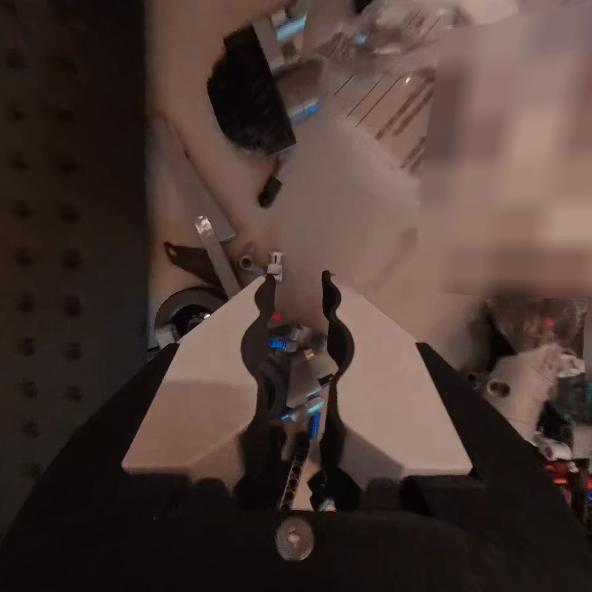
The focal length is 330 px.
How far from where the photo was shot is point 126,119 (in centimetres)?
15.9

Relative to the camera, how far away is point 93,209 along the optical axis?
158 millimetres

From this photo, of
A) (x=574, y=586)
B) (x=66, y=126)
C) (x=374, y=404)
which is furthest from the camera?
(x=66, y=126)

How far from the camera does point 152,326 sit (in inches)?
7.24

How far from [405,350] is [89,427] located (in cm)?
7.8

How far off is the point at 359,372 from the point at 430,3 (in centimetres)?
14.4

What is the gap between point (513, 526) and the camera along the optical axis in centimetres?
5.3

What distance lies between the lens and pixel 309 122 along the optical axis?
17.9 cm

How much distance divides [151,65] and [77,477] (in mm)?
192

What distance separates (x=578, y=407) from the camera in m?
0.147

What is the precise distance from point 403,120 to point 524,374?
12.2 centimetres

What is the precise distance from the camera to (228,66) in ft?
0.546

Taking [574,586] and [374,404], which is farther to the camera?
[374,404]

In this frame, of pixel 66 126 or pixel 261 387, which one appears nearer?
pixel 261 387

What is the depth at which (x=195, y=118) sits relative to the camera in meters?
0.178

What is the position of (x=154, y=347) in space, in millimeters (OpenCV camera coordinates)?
(-70, 26, 165)

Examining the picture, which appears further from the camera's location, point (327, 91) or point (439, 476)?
point (327, 91)

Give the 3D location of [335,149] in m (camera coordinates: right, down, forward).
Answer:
(0.021, -0.077, 0.181)

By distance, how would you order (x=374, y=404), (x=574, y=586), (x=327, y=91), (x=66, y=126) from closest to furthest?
(x=574, y=586), (x=374, y=404), (x=66, y=126), (x=327, y=91)

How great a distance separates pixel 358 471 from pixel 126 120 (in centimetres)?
17.5

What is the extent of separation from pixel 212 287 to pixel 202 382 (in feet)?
0.356

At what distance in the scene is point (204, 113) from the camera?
0.583 ft

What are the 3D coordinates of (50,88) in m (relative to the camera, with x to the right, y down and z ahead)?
(-0.110, -0.092, 0.154)
